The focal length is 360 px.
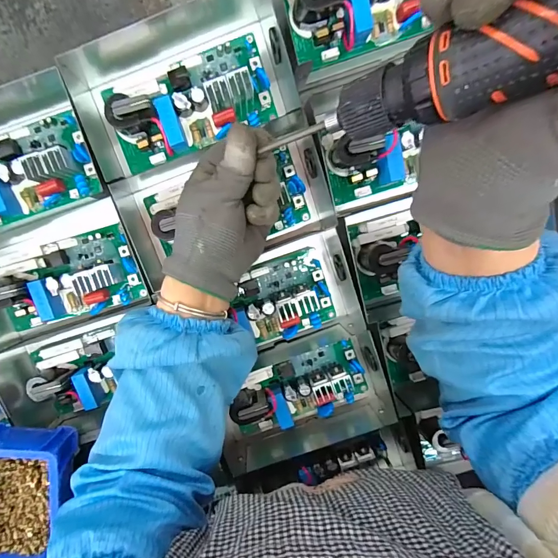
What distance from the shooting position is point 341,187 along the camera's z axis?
396 mm

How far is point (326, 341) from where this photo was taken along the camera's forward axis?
41.1 cm

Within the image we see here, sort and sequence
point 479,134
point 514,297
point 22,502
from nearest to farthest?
point 479,134
point 514,297
point 22,502

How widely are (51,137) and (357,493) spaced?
434 mm

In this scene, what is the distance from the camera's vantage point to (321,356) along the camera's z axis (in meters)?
0.411

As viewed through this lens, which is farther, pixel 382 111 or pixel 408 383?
pixel 408 383

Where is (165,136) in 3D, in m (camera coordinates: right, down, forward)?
(-0.110, -0.133, 0.350)

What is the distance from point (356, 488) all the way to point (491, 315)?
0.165 meters

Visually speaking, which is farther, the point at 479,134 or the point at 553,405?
the point at 553,405

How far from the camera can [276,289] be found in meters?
0.396

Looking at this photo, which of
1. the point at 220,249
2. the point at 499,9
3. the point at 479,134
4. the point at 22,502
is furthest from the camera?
the point at 22,502

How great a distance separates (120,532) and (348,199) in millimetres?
358

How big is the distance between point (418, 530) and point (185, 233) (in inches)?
10.35

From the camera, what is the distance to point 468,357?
284 mm

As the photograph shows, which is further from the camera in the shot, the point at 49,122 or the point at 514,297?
the point at 49,122

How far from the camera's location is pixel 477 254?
0.230 m

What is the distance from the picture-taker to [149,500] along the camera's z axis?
10.20 inches

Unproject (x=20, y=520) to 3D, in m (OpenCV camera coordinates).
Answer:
(-0.265, 0.248, 0.322)

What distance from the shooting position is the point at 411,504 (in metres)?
0.249

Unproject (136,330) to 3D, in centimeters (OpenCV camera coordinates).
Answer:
(-11.7, 4.3, 27.9)

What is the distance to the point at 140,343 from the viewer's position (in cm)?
27.3

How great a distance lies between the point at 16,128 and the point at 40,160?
0.058 meters

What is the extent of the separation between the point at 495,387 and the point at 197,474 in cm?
24.7
